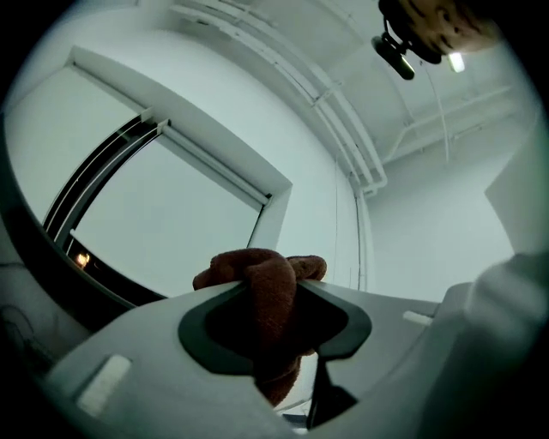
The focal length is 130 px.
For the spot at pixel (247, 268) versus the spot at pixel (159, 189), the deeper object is the spot at pixel (159, 189).
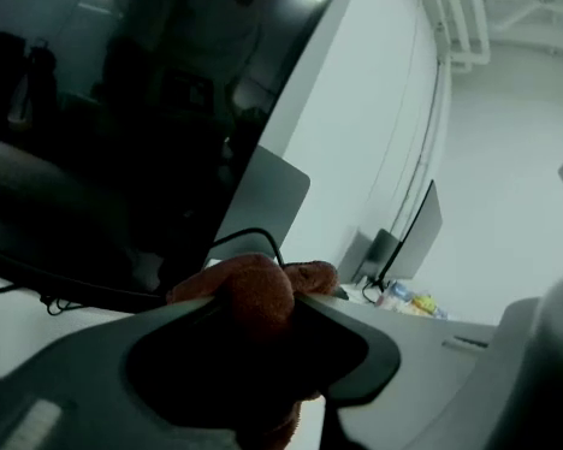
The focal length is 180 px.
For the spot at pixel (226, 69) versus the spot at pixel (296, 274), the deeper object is the spot at pixel (296, 274).
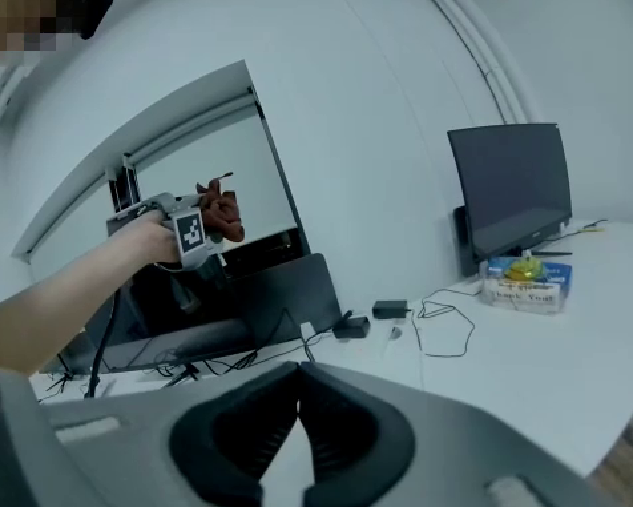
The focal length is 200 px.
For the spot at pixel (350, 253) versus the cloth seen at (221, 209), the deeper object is the spot at pixel (350, 253).
